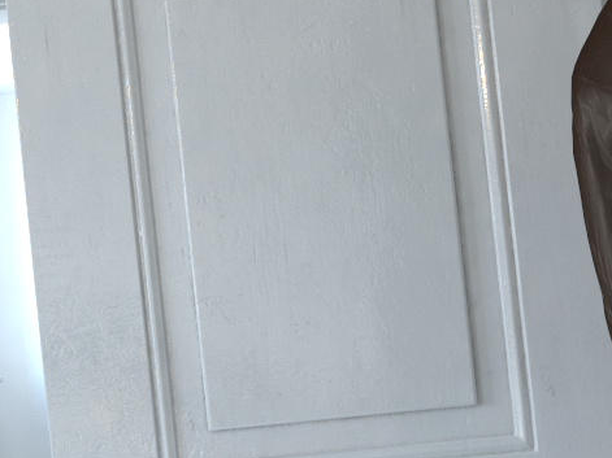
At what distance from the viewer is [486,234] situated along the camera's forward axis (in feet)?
4.24

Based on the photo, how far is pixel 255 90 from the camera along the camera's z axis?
130 cm

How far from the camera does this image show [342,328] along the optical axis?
1.29m

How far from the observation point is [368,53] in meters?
1.30

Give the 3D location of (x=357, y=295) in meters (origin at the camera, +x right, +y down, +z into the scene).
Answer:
(0.06, 0.07, 1.29)

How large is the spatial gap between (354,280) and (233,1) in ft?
1.13

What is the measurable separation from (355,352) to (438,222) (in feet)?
0.56

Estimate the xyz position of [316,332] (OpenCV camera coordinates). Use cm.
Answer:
(1, 12, 129)

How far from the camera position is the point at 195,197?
51.2 inches

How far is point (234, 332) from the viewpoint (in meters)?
1.29

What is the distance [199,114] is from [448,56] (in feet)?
0.94

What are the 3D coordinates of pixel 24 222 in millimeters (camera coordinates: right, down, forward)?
(-2086, -47, 8506)

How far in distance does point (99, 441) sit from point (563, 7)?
28.0 inches

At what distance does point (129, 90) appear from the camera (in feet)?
4.31

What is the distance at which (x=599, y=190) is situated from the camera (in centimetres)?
99

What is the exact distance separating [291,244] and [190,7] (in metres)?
0.29

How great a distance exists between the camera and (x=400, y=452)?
50.3 inches

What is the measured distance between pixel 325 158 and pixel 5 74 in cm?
702
